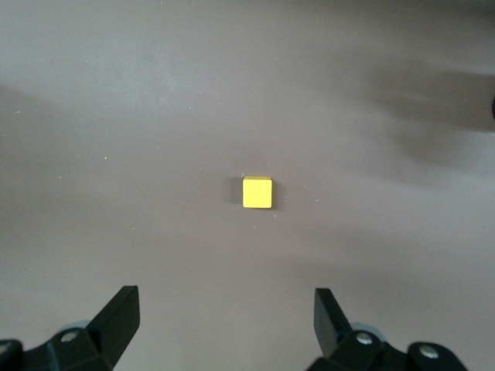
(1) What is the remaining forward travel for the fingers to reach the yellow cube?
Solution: Around 0.360 meters
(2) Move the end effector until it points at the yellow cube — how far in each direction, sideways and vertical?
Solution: 0.028 meters to the right; 0.017 meters up
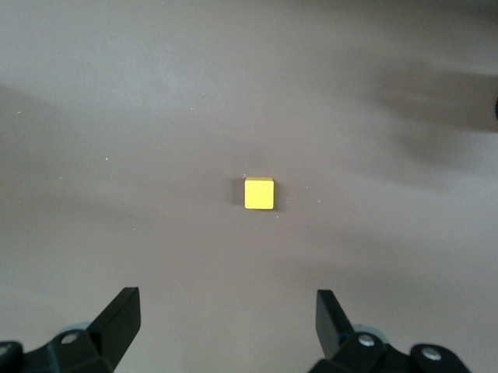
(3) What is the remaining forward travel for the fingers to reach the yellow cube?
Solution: Around 0.360 meters
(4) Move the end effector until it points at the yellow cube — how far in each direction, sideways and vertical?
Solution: 0.030 meters to the right; 0.017 meters up
